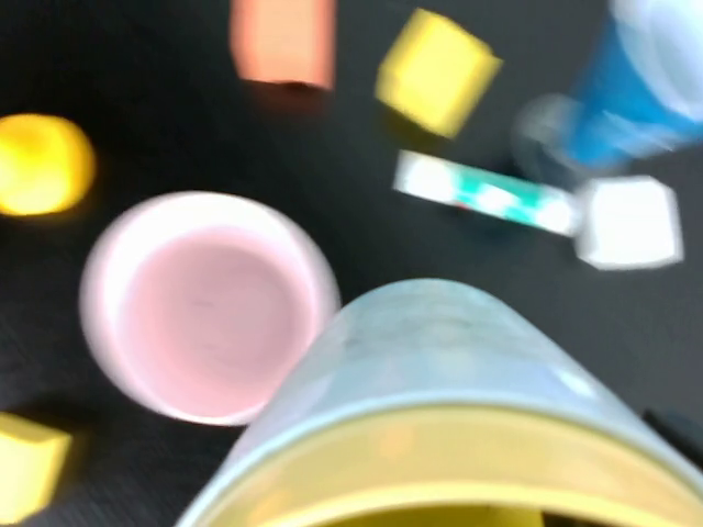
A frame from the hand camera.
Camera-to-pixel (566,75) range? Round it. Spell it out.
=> Thirty-six centimetres.
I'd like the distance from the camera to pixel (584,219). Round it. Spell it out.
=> Thirty-four centimetres.
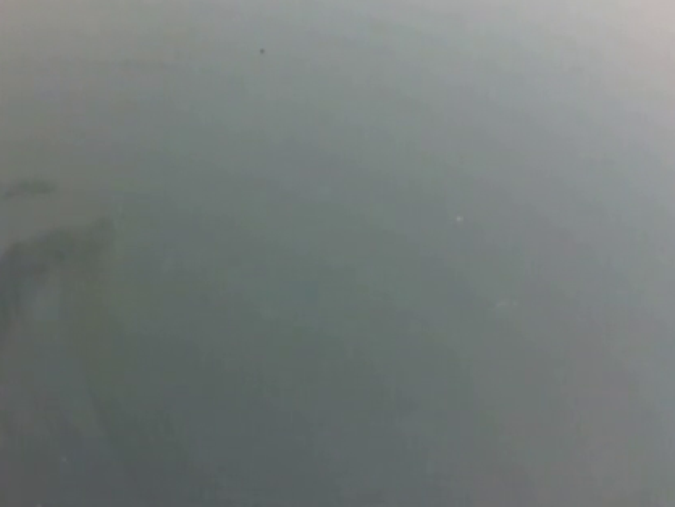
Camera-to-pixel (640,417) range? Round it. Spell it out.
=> Twenty-three centimetres.
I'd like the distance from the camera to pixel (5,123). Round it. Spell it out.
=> Twenty-eight centimetres.
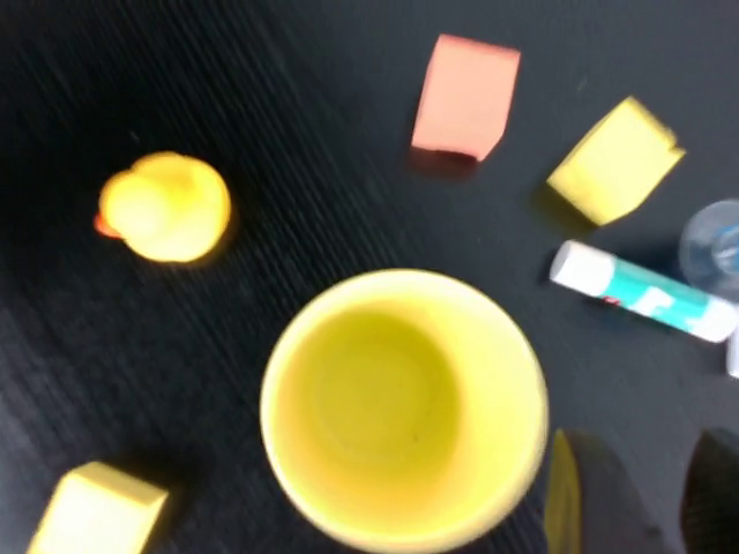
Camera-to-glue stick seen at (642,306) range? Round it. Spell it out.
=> Thirty-three centimetres.
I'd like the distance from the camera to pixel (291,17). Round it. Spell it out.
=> Thirty-four centimetres.
